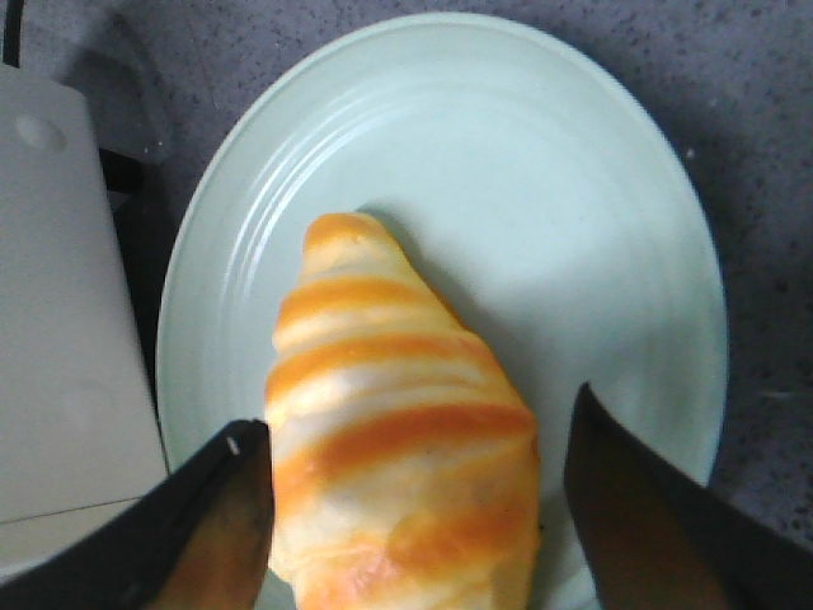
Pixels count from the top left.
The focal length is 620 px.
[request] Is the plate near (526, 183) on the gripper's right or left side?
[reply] right
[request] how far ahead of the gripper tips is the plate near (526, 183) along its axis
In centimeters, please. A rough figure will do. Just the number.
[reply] 9
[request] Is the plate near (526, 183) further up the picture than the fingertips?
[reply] yes
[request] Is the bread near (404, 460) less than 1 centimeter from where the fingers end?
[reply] no
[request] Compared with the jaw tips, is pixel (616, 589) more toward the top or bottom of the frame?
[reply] bottom
